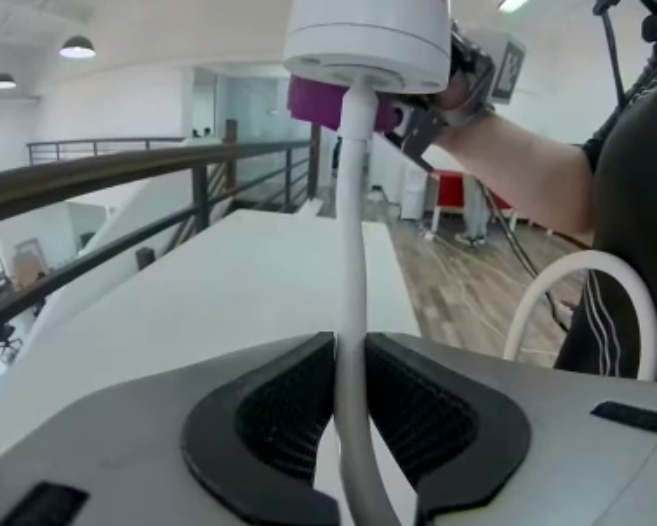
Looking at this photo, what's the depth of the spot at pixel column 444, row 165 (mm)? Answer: approximately 3807 mm
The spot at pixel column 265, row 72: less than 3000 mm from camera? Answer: no
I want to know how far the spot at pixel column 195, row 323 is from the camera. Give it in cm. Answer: approximately 51.6 cm
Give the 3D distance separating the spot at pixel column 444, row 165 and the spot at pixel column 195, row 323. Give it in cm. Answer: approximately 426.3 cm
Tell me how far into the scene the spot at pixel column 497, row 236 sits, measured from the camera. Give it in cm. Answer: approximately 342.3 cm
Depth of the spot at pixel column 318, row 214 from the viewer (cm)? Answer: approximately 399.7 cm
